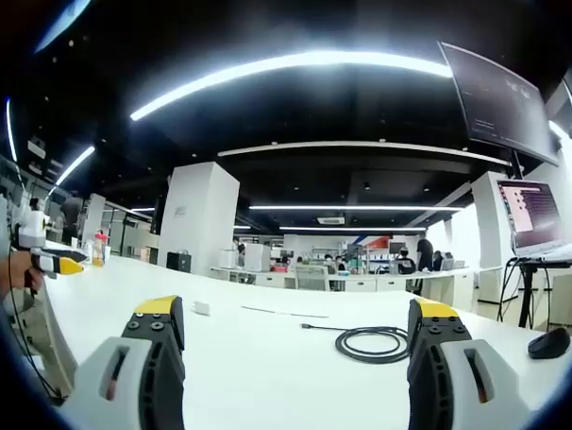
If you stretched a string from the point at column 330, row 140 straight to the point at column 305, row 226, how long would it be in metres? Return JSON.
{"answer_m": 2.99}
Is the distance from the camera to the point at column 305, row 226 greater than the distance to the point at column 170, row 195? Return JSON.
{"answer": true}
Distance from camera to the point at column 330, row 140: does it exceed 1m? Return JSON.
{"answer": true}
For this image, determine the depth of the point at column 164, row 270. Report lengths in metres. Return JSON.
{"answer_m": 1.23}
